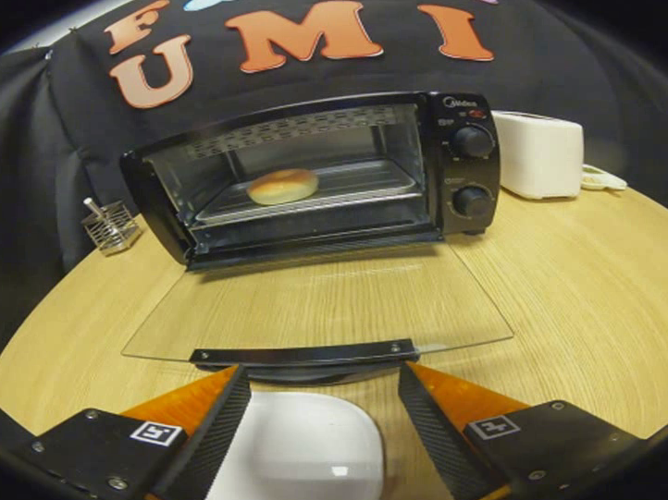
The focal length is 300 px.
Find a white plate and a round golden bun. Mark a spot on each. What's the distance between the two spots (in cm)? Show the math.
White plate: at (299, 458), depth ≈ 14.0 cm
Round golden bun: at (282, 186), depth ≈ 29.4 cm
Difference across the image ≈ 22.1 cm
Depth difference = 29.4 - 14.0 = 15.4 cm
Straight-line distance = √(difference across the image² + depth difference²) = √(22.1² + 15.4²) = 26.9 cm
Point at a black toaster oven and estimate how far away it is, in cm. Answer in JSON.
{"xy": [461, 163], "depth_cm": 22.2}
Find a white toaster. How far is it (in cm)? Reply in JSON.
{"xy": [539, 152], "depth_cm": 29.1}
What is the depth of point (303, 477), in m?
0.13
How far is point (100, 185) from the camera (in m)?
0.80
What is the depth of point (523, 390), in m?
0.15
